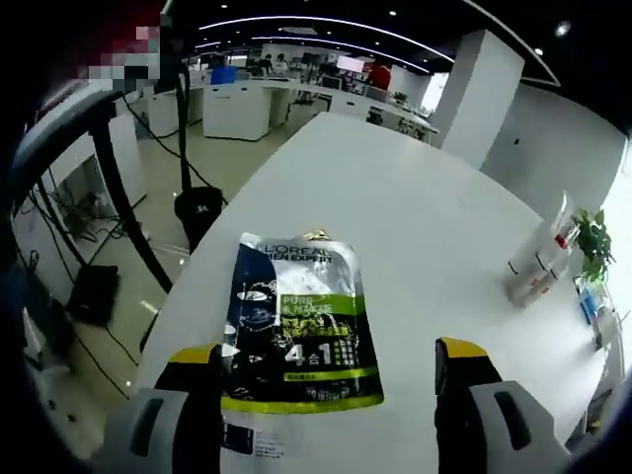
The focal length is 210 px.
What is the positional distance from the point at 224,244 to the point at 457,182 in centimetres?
62.5

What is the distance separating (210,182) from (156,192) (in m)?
0.512

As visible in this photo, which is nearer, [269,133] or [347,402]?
[347,402]

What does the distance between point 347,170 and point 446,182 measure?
315 mm

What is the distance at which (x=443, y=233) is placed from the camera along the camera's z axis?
11.52 inches

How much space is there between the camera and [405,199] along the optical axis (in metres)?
0.335

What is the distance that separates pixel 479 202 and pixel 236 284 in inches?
23.86

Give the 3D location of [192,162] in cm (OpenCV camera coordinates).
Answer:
(-132.8, -86.6, 163.0)

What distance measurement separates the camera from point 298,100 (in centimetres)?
403.3

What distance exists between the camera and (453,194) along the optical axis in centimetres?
43.0

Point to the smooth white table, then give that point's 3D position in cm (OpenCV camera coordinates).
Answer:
(415, 227), at (13.0, -3.2, 28.2)

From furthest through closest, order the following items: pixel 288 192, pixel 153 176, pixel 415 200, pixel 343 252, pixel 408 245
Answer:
pixel 153 176, pixel 415 200, pixel 288 192, pixel 408 245, pixel 343 252

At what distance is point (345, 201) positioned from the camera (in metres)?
0.286

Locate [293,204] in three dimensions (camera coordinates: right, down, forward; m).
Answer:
(-0.041, -0.057, 0.259)

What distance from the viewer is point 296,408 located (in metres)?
0.109

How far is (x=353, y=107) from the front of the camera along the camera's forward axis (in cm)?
169.7

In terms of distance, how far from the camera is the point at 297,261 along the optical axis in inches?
7.42

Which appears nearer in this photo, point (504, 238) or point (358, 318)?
point (358, 318)
